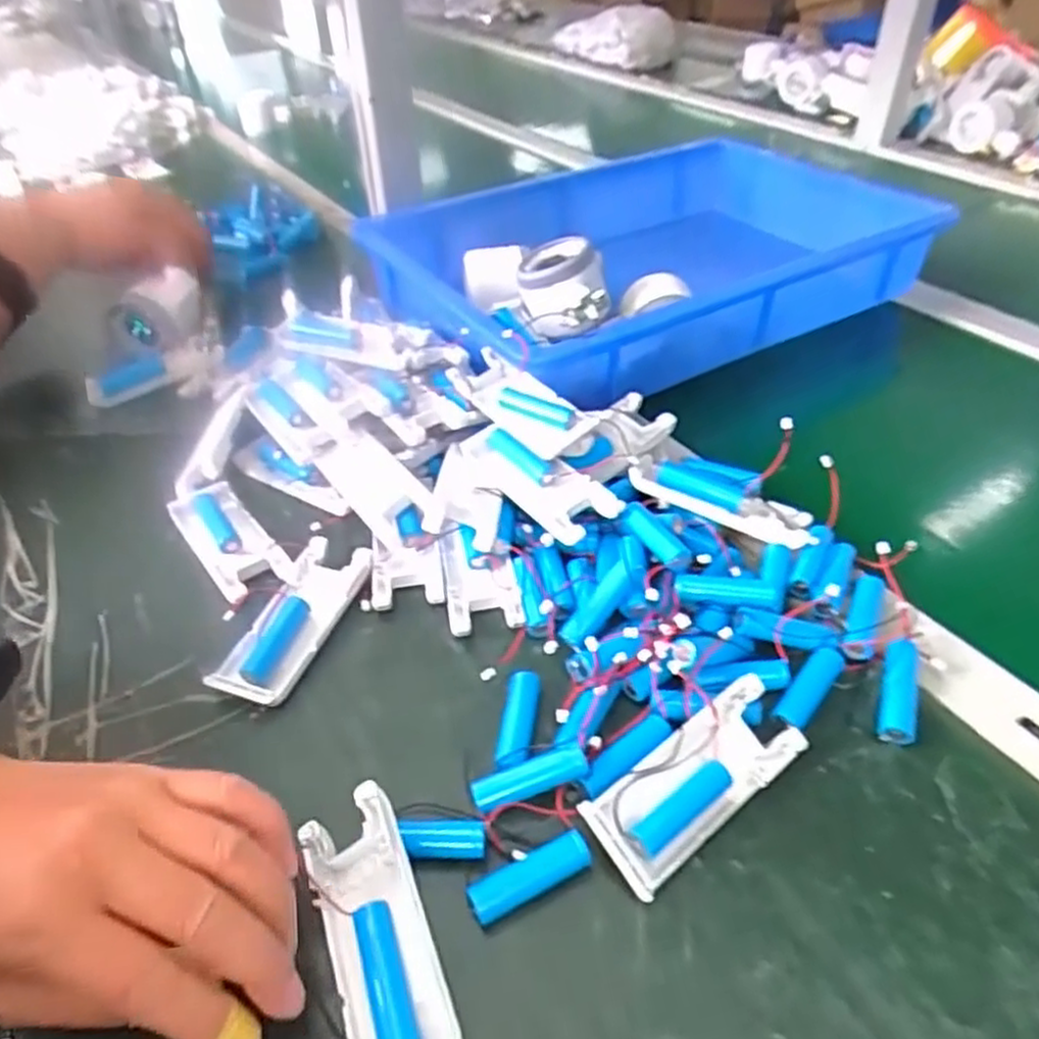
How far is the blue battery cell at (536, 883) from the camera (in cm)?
30.0
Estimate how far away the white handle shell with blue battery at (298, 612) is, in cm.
40.2
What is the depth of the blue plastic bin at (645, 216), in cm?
63.4
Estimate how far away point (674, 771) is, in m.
0.311
